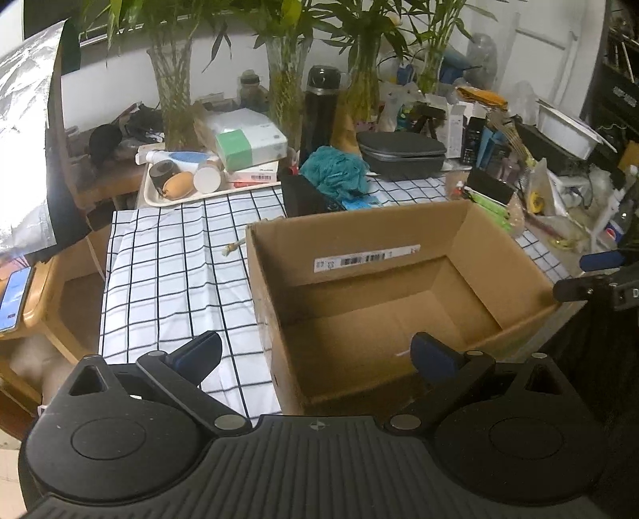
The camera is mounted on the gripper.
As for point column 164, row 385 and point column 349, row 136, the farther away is point column 349, row 136.
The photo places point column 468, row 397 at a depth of 7.3 centimetres.
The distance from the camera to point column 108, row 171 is 74.4 centimetres.
